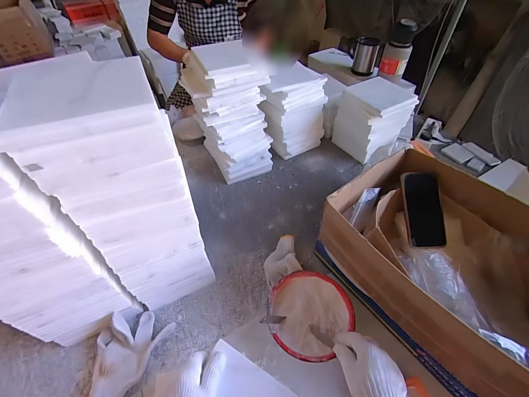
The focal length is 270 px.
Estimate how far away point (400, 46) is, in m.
0.894
